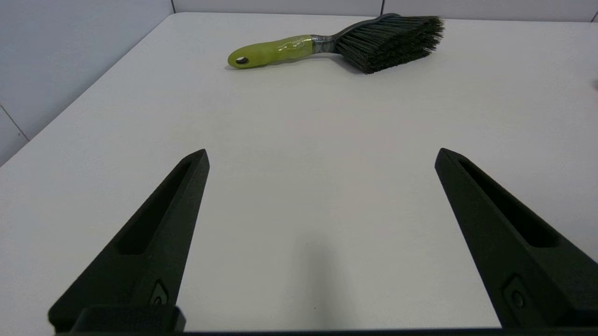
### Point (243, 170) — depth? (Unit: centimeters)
26.7

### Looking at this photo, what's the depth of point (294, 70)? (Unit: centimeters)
41.7

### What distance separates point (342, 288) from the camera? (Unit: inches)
7.4

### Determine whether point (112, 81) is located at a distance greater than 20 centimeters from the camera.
Yes

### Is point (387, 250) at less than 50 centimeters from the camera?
Yes

